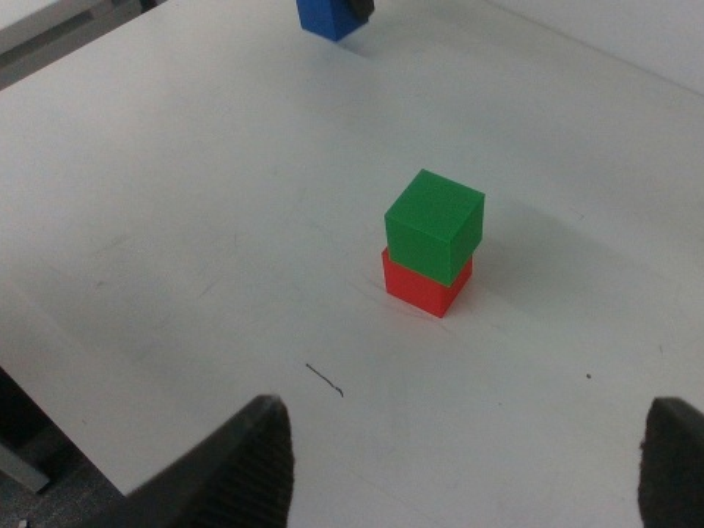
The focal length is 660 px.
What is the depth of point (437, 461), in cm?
43.9
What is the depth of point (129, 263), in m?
0.54
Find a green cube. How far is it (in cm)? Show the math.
Pixel: (436, 213)
Edge pixels: (414, 269), (453, 182)
Size in the image = sqrt((453 - 414)^2 + (269 - 182)^2) = 95 px
Physical size ≈ 6.7 cm
Depth = focal length * physical size / size in the image = 660 * 6.7 / 95 = 46.5 cm
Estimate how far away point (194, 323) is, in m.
0.51
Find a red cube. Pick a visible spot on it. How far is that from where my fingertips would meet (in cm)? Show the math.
Where the fingertips would meet: pixel (465, 446), depth ≈ 11.9 cm
Red cube: pixel (420, 291), depth ≈ 49.6 cm
Ahead = object depth - fingertip depth = 49.6 - 11.9 = 37.7 cm
Right of the fingertips ≈ -1.1 cm
Down from the fingertips ≈ -1.4 cm
Total distance = sqrt(ahead^2 + right^2 + down^2) = sqrt(37.7^2 + (-1.1)^2 + (-1.4)^2) = 37.7 cm
